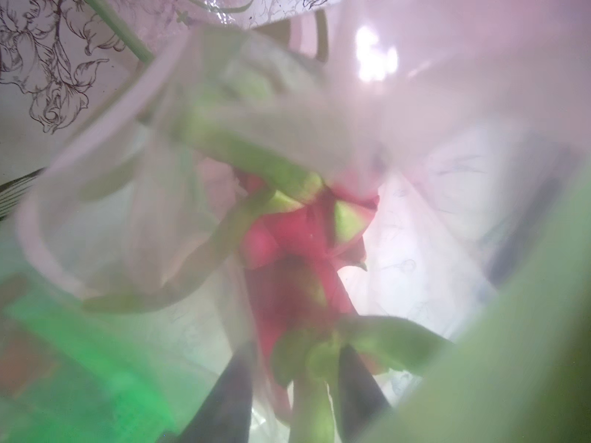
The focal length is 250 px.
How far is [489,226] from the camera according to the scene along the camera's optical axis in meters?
0.34

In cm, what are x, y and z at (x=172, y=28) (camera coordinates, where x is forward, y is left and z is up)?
(24.3, 12.1, 17.9)

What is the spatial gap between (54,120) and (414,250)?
0.41 m

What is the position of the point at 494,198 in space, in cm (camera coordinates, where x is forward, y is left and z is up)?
(34.2, -27.8, 3.0)

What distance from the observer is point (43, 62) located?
0.22 m

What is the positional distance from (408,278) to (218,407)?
1.024 ft

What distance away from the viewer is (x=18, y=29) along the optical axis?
8.58 inches

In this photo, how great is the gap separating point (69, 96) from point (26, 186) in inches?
3.39

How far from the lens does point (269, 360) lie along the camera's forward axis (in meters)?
0.11

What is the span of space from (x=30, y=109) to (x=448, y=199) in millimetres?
461

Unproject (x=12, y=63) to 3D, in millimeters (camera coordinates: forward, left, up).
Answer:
(219, 250, 131)

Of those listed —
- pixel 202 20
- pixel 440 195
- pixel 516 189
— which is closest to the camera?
pixel 202 20

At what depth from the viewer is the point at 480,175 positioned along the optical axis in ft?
1.09

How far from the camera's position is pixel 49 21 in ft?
0.73

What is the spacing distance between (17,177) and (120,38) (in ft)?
0.50

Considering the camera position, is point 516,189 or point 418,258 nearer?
point 418,258

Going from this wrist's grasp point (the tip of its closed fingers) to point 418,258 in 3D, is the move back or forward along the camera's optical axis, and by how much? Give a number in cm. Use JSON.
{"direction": "forward", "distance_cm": 23.0}

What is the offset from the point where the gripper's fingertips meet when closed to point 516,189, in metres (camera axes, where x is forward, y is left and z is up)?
(0.253, -0.314, 0.091)

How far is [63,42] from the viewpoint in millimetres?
225

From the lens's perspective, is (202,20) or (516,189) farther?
(516,189)

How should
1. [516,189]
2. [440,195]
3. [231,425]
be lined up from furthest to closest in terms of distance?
[516,189] → [440,195] → [231,425]

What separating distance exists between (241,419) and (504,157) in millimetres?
432

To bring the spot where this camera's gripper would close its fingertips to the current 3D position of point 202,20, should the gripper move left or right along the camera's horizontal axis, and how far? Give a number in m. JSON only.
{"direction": "left", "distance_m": 0.095}

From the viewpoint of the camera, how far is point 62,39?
8.87 inches

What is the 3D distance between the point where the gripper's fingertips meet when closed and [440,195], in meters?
0.31

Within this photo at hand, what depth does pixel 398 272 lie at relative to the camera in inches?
12.64
